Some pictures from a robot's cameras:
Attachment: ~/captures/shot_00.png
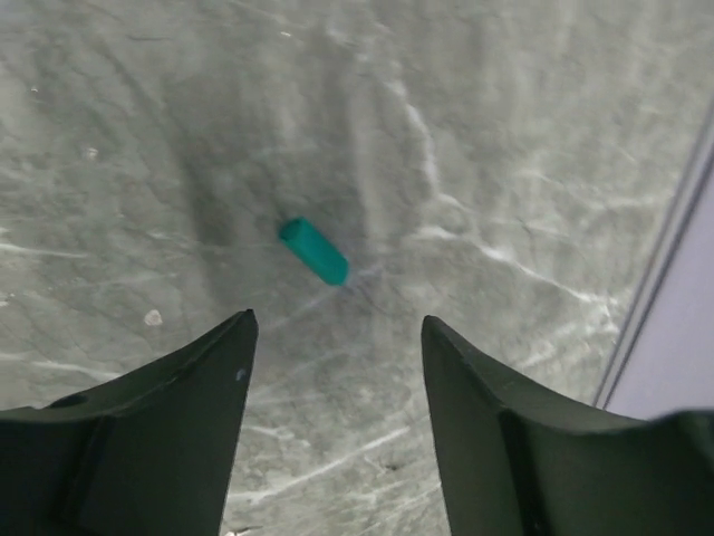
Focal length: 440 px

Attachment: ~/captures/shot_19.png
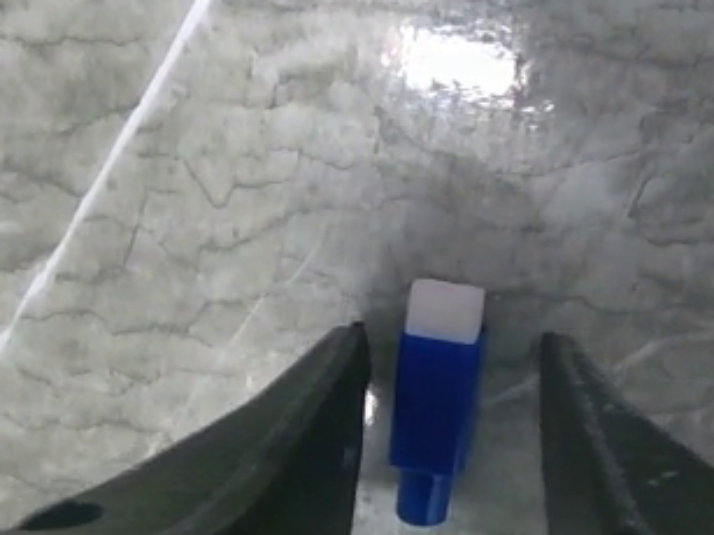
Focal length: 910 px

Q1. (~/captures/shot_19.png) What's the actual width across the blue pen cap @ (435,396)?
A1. I'd estimate 13 millimeters.

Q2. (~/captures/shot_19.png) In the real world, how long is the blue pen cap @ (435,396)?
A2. Around 42 millimeters, longest side.

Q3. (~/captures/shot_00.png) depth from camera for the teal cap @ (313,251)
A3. About 165 millimeters.

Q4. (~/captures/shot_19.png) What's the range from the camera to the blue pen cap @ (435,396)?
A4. It's roughly 145 millimeters from the lens.

